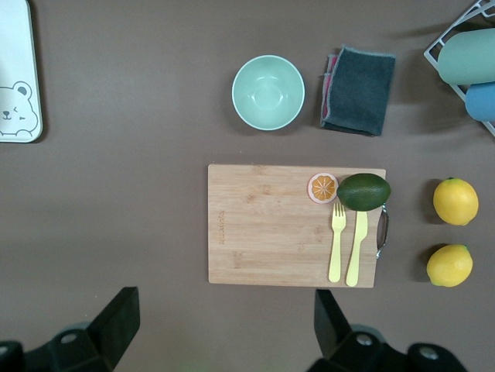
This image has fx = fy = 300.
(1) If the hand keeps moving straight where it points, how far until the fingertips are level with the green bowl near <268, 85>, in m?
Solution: 0.391 m
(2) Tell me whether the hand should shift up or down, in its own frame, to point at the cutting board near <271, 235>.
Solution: down
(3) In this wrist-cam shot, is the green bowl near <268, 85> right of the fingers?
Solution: yes
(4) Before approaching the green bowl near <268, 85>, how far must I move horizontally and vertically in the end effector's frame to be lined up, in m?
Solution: 0.049 m right and 0.196 m up
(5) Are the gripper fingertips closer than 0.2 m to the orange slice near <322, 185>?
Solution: no
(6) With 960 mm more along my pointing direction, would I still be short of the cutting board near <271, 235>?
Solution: no
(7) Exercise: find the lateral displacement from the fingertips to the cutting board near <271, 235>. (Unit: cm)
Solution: 5.6 cm right
